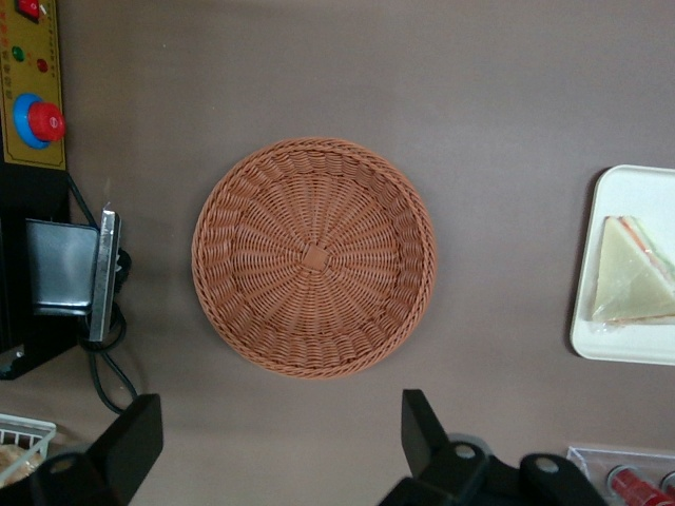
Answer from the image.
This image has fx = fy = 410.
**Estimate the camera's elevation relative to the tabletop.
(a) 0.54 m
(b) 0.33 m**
a

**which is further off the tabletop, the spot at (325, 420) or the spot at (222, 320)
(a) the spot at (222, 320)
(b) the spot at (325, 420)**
a

